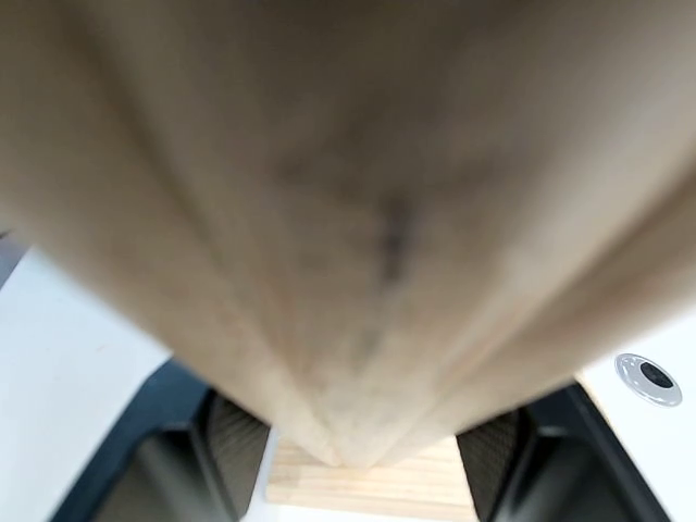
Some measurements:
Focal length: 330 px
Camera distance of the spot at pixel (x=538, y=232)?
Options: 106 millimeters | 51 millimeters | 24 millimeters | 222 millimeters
51 millimeters

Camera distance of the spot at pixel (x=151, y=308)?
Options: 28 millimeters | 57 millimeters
57 millimeters

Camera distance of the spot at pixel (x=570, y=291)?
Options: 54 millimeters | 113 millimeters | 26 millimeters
54 millimeters

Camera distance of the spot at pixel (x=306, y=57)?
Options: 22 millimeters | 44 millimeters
44 millimeters

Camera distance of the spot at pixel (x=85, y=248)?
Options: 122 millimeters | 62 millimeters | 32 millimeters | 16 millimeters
62 millimeters

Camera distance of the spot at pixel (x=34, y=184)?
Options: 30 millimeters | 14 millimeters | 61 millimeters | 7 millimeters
61 millimeters

